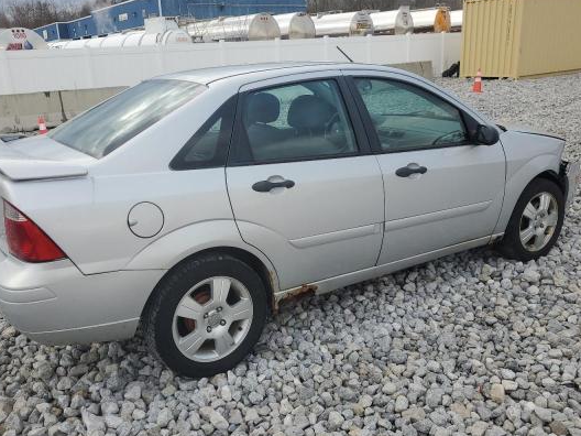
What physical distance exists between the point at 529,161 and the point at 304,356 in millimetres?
2293

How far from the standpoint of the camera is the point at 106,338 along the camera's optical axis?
2744mm

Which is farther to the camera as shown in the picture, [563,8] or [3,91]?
[563,8]

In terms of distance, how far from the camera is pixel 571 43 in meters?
20.4

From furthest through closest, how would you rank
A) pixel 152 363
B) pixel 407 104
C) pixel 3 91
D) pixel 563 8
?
pixel 563 8 > pixel 3 91 > pixel 407 104 > pixel 152 363

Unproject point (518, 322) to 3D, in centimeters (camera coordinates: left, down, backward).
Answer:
(-150, 69, -363)

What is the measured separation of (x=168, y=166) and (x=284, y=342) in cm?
137

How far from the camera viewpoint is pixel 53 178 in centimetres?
255

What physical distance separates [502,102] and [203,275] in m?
13.3

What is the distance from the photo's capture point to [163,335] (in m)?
2.83

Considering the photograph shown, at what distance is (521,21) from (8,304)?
63.8 ft

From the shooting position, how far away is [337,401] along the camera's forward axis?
2.92 metres

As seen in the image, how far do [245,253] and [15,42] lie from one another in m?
20.5

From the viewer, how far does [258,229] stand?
9.74 ft

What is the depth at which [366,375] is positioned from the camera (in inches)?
123

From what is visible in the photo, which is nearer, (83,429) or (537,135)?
(83,429)

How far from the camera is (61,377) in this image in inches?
124

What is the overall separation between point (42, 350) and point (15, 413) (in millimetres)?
610

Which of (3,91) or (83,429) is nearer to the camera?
(83,429)

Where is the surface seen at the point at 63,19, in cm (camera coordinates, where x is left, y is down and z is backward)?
(2721, -2376, -6654)

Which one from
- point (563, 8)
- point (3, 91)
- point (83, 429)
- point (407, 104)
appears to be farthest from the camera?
point (563, 8)

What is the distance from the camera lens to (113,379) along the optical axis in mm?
3082

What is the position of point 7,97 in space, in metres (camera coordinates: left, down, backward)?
(6.22, -2.64, -12.13)
